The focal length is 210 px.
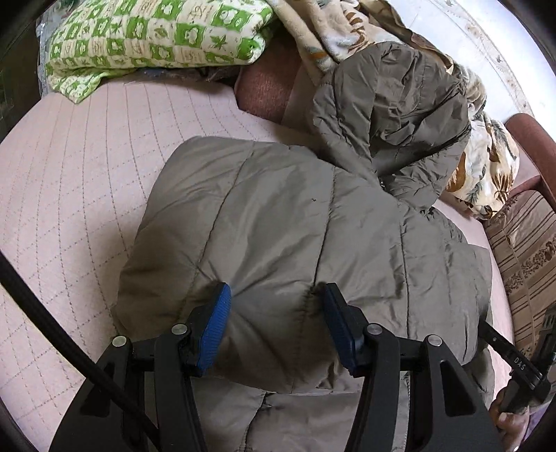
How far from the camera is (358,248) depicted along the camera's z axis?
0.135 m

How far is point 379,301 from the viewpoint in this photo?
4.62 inches

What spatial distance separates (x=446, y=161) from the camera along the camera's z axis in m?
0.255

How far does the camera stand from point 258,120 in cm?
33.0

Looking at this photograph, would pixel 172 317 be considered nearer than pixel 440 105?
Yes

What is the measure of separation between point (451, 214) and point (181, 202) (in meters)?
0.580

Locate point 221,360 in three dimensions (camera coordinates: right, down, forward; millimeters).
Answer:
(-28, 64, 91)

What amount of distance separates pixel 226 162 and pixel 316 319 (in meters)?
0.123

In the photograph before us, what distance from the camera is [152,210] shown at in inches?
4.93

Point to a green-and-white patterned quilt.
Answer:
[153, 38]

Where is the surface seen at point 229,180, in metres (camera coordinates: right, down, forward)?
(-0.032, -0.035, 0.142)

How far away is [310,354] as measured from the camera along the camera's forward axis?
0.097 m

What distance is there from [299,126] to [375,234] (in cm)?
28.0

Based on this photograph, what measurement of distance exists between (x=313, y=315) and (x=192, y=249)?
0.075 metres

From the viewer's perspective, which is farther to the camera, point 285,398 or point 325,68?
point 325,68

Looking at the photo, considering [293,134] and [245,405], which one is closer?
[245,405]

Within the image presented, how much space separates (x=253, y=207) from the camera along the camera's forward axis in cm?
13.3

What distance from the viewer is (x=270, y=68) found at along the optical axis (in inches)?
11.34
